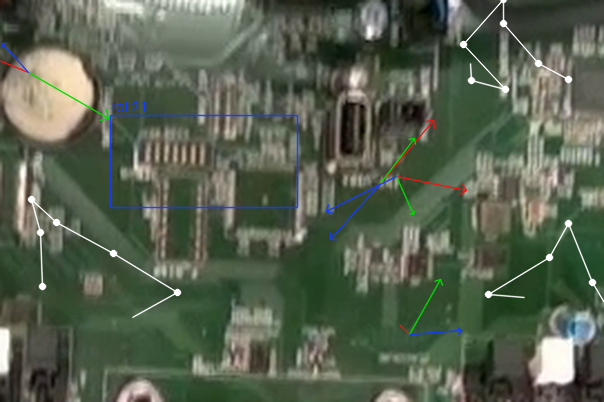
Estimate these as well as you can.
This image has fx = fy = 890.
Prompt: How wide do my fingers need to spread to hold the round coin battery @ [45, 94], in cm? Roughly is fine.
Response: 2 centimeters

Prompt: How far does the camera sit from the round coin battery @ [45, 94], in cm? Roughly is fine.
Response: 19 centimeters

